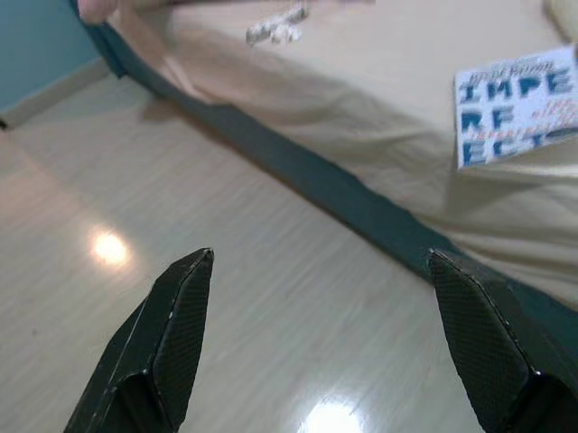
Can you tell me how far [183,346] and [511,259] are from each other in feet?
1.92

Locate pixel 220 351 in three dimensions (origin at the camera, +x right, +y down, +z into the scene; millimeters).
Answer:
(-161, 323, 811)

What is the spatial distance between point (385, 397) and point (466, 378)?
73.8cm

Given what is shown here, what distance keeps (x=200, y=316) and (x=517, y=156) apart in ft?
1.49

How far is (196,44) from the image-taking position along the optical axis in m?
0.86

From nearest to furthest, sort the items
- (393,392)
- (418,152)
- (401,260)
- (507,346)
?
(507,346)
(418,152)
(393,392)
(401,260)

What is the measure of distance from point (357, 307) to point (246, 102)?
54.0cm

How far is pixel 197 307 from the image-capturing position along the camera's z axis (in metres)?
0.09

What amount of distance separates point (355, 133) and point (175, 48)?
23.65 inches

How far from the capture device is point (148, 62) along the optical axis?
3.506 ft

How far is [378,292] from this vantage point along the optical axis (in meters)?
0.86

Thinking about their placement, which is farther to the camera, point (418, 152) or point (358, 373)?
point (358, 373)

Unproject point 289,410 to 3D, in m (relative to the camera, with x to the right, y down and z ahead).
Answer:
(-0.005, 0.411, 0.727)

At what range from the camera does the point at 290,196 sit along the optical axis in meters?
1.06

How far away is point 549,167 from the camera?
431 mm

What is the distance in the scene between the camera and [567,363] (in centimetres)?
6.5

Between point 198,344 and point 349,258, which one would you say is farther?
point 349,258

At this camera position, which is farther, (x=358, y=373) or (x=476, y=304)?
(x=358, y=373)

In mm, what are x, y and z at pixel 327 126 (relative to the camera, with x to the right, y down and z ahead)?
(66, -152, 669)

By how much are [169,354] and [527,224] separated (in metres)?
0.53

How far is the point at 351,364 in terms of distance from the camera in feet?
2.52

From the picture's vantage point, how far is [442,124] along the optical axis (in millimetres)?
516

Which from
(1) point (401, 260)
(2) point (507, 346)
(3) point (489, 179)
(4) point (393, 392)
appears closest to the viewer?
(2) point (507, 346)
